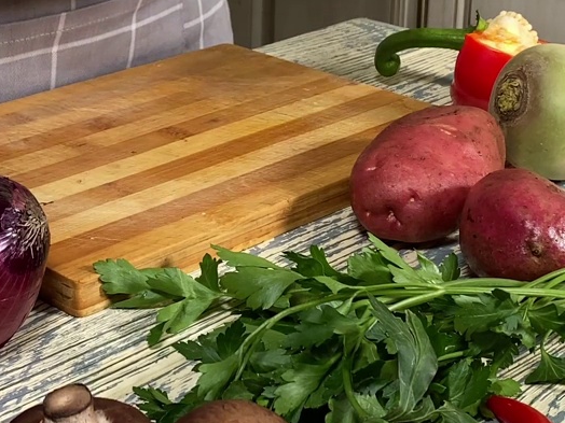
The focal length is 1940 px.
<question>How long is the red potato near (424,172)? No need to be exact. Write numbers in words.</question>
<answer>eight centimetres</answer>
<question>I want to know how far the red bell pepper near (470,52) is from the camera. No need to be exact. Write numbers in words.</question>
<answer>one hundred nine centimetres</answer>
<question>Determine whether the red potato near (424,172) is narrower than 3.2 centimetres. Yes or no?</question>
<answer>no</answer>
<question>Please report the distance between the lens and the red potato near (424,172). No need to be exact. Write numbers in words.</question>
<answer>ninety-two centimetres</answer>
